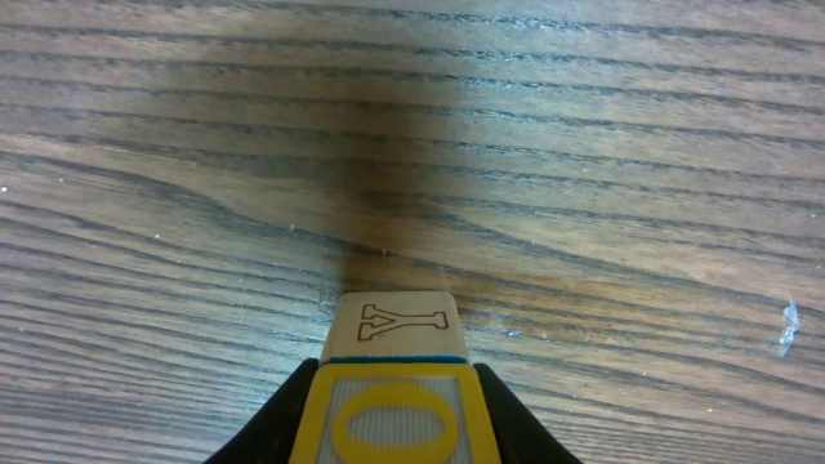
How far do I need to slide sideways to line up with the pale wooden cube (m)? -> 0.003 metres left
